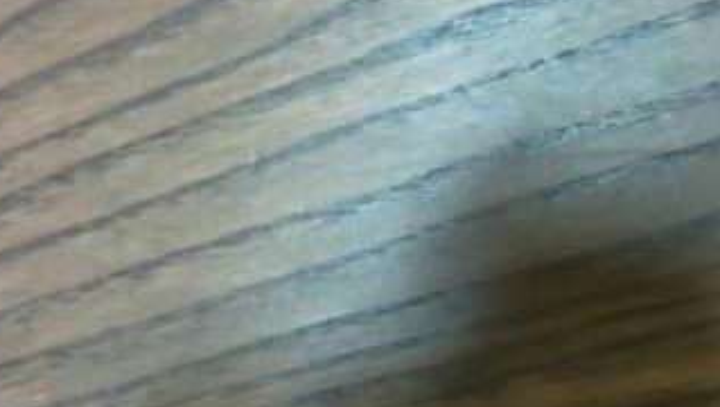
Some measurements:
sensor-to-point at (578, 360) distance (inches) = 4
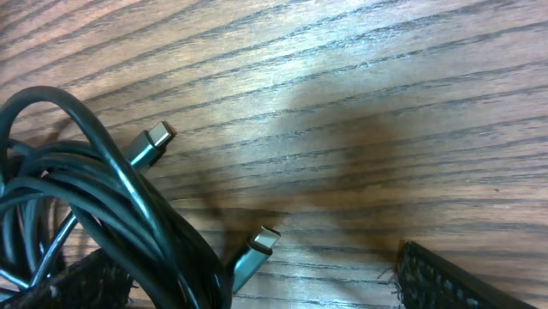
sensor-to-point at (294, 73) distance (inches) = 4
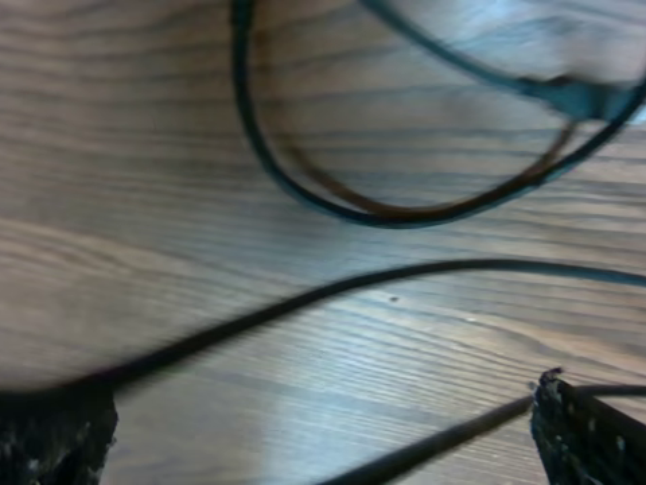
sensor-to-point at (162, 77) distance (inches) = 6
